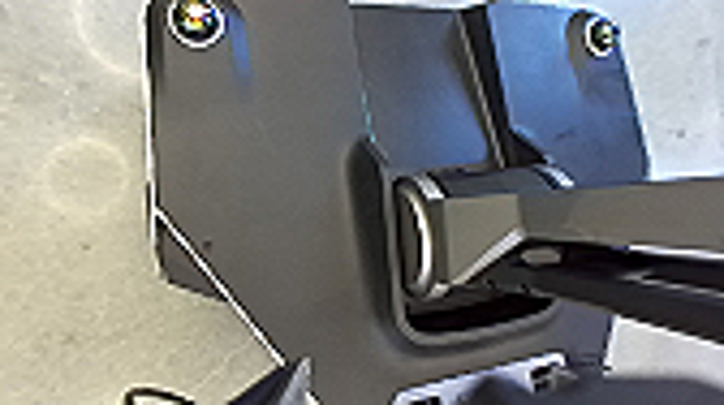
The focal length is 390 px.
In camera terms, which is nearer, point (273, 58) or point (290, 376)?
point (290, 376)

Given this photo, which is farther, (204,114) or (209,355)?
(209,355)

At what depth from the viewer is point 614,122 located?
21.98 inches

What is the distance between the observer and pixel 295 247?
0.40 meters

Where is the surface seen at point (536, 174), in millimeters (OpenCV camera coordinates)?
(183, -30, 409)

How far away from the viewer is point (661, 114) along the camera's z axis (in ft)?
3.32

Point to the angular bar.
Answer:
(627, 217)

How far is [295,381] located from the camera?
0.337 feet

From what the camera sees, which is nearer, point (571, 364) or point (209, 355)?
point (571, 364)

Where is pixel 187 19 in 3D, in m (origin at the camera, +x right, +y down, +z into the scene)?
(-0.175, -0.185, 0.393)

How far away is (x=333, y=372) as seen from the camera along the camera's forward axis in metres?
0.39

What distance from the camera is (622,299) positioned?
8.82 inches

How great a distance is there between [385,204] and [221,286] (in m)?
0.18

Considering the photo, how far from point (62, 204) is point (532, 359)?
28.81 inches

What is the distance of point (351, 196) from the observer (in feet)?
1.35

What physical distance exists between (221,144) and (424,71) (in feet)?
0.93

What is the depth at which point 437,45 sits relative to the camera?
54.1cm

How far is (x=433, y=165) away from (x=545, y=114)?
174 mm
